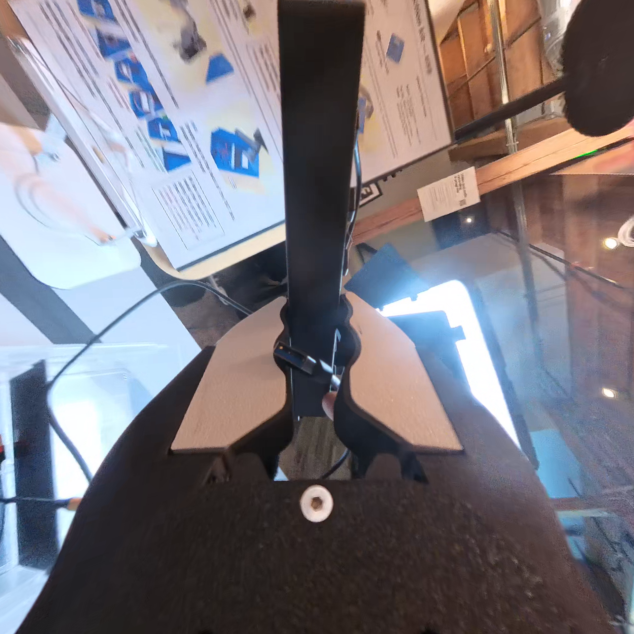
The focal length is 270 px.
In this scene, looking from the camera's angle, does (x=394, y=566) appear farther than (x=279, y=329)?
No

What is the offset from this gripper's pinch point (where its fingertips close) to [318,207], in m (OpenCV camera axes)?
(0.001, -0.027, -0.058)

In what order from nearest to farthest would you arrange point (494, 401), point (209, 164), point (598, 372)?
1. point (494, 401)
2. point (209, 164)
3. point (598, 372)

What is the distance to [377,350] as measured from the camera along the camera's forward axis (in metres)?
0.092

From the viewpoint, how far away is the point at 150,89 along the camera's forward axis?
0.296 meters

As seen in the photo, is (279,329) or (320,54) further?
(279,329)

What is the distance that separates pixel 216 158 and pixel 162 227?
10.9cm

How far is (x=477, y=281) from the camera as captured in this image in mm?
4376

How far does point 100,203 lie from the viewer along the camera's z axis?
0.453m

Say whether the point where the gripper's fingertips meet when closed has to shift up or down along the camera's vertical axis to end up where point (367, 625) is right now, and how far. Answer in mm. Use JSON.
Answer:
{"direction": "down", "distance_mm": 51}

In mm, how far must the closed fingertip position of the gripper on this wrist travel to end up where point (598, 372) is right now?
5745

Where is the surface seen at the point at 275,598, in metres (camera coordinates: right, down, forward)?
(-0.006, 0.041, 0.039)

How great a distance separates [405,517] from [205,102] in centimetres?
41.2

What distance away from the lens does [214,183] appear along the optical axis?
0.334 meters

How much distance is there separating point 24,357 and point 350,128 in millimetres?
349

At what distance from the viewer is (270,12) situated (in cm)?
29.8

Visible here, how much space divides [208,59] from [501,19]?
491.3cm

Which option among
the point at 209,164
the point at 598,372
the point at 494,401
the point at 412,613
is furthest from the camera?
the point at 598,372

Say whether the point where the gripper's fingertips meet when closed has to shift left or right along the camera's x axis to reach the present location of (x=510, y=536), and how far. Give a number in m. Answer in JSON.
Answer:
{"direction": "right", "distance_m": 0.036}

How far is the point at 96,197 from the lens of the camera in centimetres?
45.1

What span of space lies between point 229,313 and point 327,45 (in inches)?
74.38

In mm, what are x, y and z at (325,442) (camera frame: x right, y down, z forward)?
(88, 1254, 2661)

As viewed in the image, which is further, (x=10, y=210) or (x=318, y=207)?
(x=10, y=210)

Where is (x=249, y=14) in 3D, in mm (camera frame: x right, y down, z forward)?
(-74, -334, 294)

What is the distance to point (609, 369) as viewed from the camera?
3742mm

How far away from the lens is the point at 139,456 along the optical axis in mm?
61

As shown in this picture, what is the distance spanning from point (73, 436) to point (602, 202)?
456.1cm
